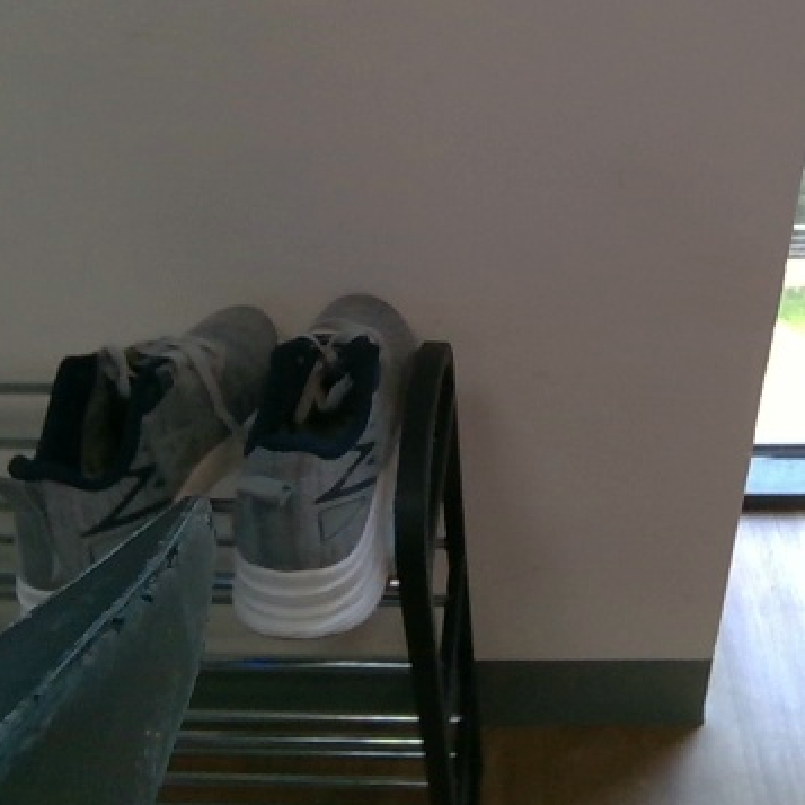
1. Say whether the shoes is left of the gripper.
Yes
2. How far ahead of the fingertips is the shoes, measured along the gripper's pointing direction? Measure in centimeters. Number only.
27.4
